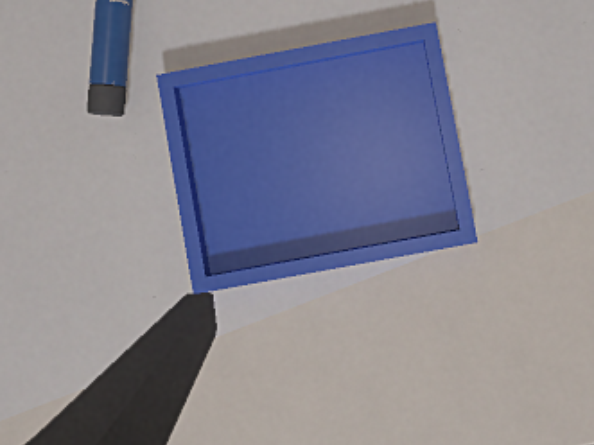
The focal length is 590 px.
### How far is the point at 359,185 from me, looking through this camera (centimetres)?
Seen from the camera, the point at 359,185 lies at a depth of 28.2 centimetres.

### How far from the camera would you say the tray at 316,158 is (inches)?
The depth of the tray at 316,158 is 11.2 inches.

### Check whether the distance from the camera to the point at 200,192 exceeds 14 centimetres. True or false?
true

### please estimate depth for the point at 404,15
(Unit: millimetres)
The distance from the camera to the point at 404,15 is 274 millimetres.

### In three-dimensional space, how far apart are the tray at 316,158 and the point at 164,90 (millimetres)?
The actual distance between the tray at 316,158 and the point at 164,90 is close to 79 millimetres.

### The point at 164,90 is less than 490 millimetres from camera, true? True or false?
true

